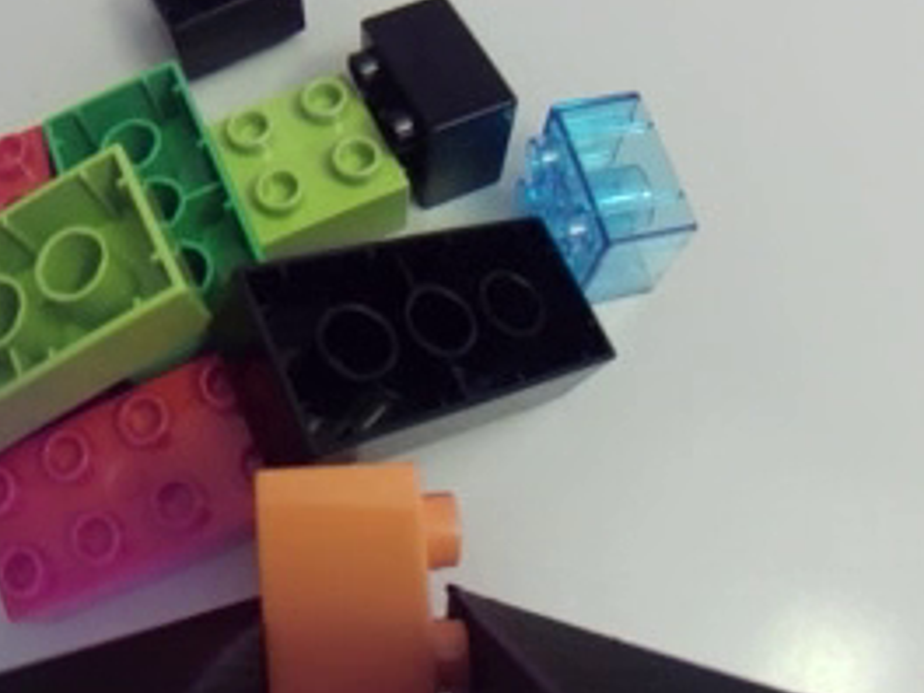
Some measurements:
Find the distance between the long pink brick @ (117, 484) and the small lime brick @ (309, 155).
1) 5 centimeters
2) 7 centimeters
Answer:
2
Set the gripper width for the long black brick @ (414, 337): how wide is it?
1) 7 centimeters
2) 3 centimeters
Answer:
2
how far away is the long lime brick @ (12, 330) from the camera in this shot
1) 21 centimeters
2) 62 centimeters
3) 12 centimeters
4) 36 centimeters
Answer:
3
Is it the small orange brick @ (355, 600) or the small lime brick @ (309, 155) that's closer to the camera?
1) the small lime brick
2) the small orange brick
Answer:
2
